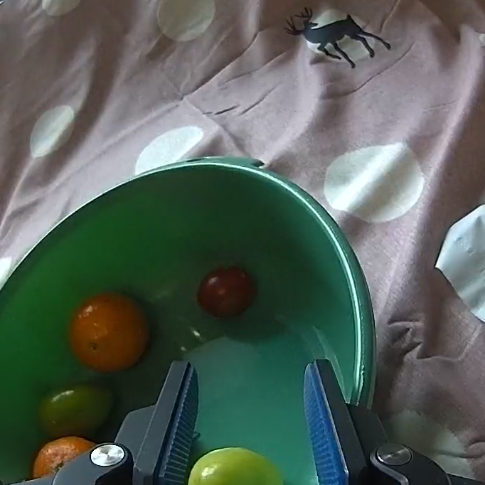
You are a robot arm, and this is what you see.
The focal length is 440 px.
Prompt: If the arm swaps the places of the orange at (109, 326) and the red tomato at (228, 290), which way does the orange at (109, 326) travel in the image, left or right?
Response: right

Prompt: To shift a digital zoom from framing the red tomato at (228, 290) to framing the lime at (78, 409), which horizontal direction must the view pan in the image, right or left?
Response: left

